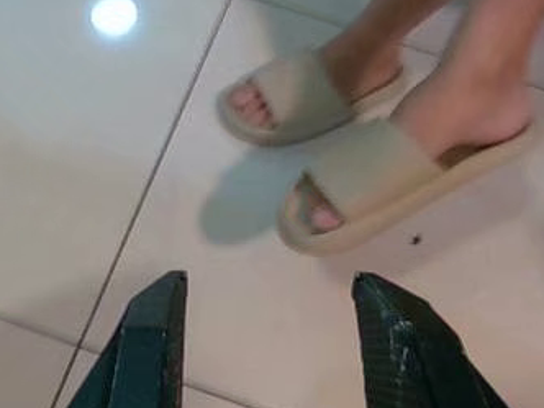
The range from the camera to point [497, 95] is 65 cm.
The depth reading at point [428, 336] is 9 cm.
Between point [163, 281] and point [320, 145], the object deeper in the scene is point [320, 145].
